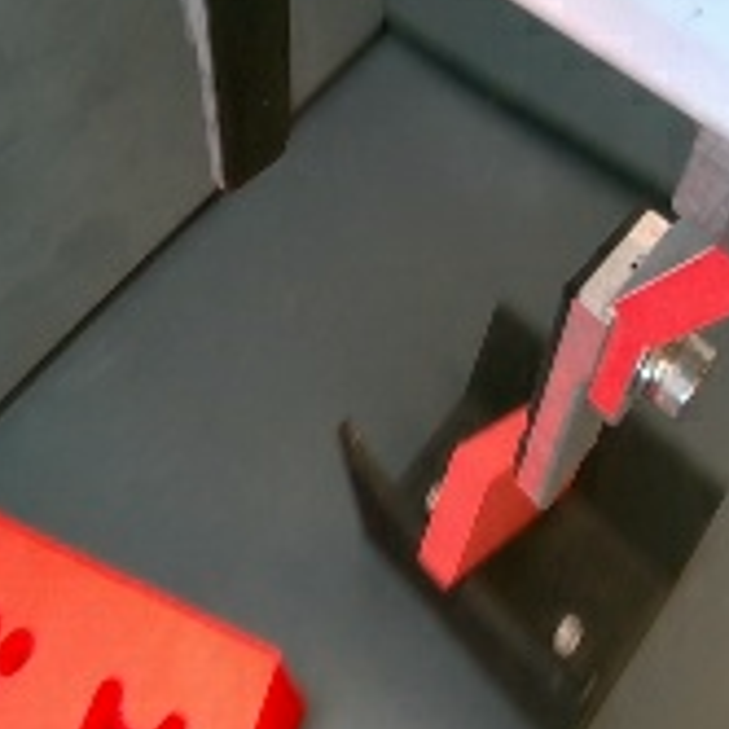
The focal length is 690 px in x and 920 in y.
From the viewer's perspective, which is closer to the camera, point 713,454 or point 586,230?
point 713,454

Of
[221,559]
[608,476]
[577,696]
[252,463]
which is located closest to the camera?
[577,696]

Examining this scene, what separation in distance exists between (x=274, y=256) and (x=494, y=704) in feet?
0.790

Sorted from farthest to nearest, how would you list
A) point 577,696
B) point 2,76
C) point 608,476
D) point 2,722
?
1. point 2,76
2. point 608,476
3. point 2,722
4. point 577,696

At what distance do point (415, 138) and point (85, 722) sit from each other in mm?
328

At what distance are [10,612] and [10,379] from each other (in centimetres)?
15.0

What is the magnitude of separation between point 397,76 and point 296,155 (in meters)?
0.085

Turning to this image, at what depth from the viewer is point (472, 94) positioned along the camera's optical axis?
1.548 feet

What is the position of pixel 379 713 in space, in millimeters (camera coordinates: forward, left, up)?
(300, -7, -117)

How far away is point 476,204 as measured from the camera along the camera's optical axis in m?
0.427

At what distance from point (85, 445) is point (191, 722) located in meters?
0.174

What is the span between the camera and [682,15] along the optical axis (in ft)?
0.234

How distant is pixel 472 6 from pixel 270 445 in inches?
10.23

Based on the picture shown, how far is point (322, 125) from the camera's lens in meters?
0.482

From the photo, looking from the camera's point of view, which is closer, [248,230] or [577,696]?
[577,696]

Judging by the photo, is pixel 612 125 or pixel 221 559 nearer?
pixel 221 559

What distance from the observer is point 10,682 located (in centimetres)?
27.8

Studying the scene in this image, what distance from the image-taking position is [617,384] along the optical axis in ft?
0.336

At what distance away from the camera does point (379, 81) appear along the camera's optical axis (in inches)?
19.40

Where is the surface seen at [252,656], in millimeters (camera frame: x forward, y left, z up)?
(269, 45, -88)

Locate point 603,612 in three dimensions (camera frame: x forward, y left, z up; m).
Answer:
(0.299, -0.104, -0.081)

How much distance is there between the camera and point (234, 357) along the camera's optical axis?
0.402 meters

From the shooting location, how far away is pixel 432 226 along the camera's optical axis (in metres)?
0.425
